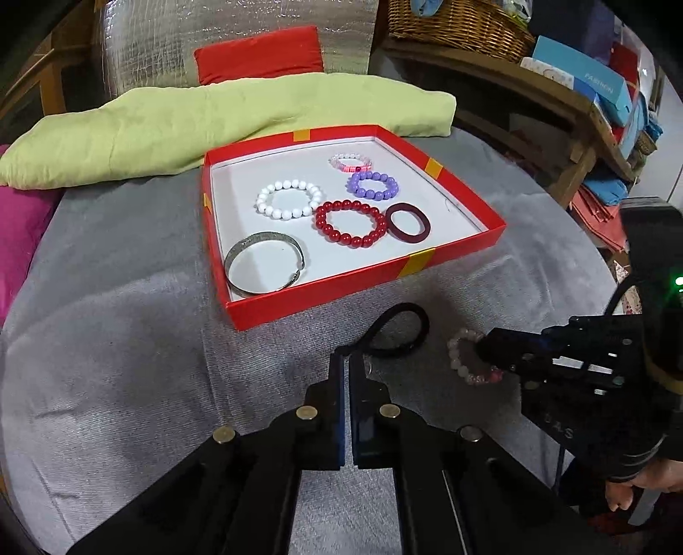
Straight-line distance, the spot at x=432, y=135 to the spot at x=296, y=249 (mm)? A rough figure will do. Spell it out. four hundred forty-five millimetres
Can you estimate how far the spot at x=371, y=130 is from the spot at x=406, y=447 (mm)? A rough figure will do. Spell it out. four hundred twenty millimetres
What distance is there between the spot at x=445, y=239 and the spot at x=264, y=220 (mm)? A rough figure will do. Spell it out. one hundred seventy-one millimetres
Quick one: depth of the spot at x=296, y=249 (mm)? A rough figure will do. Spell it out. two hundred eight millimetres
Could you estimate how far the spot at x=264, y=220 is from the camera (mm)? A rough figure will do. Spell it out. two hundred twenty-nine millimetres
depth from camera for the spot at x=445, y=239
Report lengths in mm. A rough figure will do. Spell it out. two hundred thirty-six millimetres
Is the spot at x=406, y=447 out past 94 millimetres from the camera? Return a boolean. false
